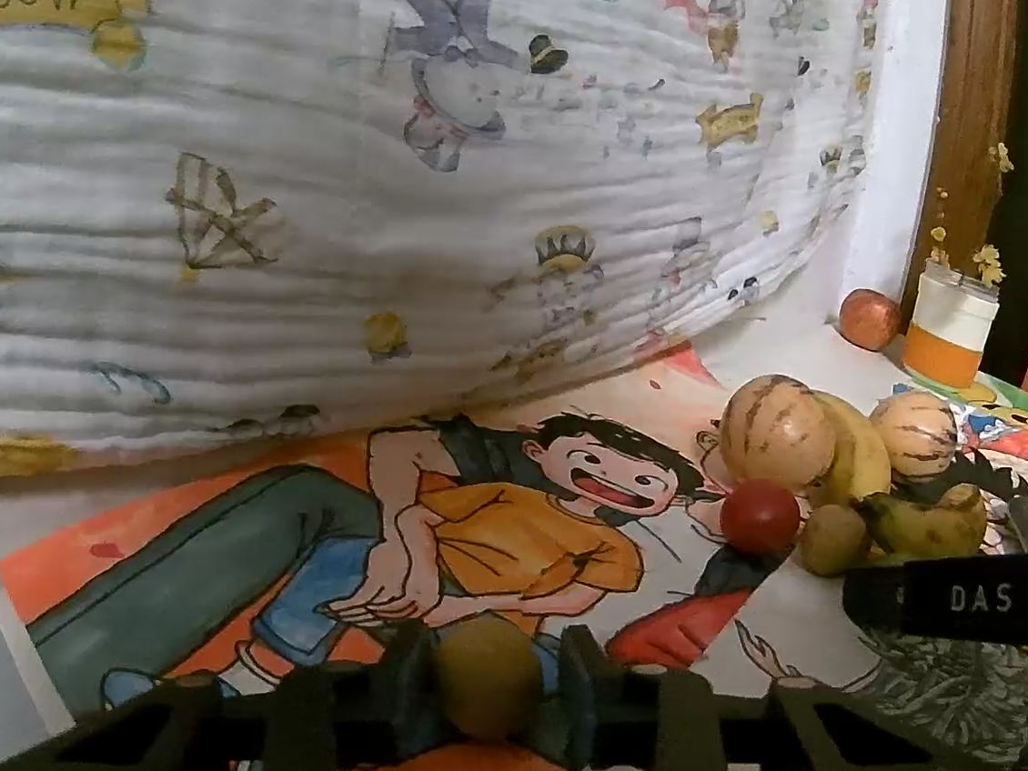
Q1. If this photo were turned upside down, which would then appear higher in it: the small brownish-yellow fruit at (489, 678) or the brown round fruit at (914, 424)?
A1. the small brownish-yellow fruit

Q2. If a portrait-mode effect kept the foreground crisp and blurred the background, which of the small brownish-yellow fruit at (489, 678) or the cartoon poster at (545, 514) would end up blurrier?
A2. the cartoon poster

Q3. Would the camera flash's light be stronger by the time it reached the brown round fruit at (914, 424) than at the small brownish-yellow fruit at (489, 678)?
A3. no

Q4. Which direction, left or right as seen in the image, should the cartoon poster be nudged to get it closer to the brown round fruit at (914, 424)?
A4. right

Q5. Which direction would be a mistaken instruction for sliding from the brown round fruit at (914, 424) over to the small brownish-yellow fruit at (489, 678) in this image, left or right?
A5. right

